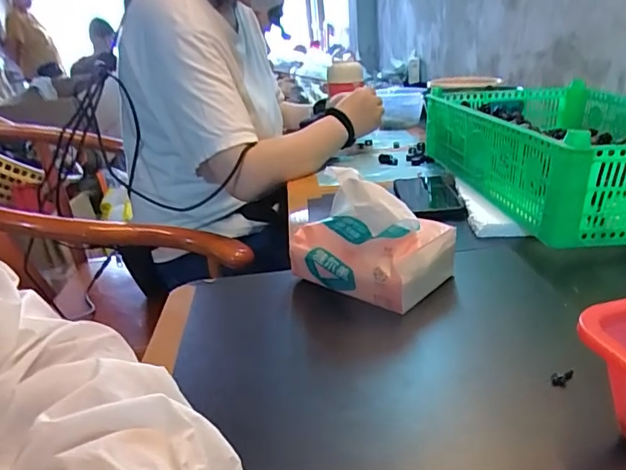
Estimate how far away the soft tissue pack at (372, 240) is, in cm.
45.8
